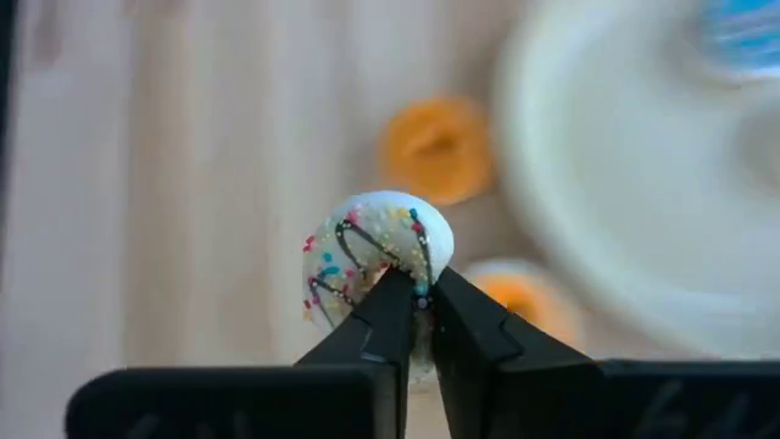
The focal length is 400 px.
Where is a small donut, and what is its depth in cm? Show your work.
Pixel: (434, 154)
Endpoints: (429, 101), (440, 204)
Apparent size = √((440 - 429)² + (204 - 101)²) = 104 px
Real size ≈ 4.5 cm
Depth = focal length × real size / apparent size = 400 × 4.5 / 104 = 17.3 cm
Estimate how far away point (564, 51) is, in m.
0.19
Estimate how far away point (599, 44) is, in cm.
18.6
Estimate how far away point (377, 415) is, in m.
0.04
